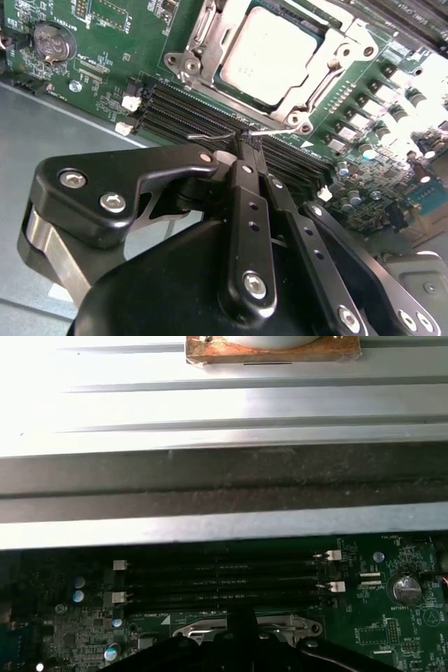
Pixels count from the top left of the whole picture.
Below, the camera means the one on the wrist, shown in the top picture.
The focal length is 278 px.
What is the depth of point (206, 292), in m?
0.064
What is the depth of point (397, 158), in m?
0.190
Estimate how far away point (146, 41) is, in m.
0.158
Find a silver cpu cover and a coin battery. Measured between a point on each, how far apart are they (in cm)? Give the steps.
Silver cpu cover: at (203, 32), depth ≈ 14.5 cm
Coin battery: at (52, 43), depth ≈ 15.8 cm
Difference across the image ≈ 8.9 cm
Depth difference = 15.8 - 14.5 = 1.3 cm
Total distance = √(difference across the image² + depth difference²) = √(8.9² + 1.3²) = 9.0 cm
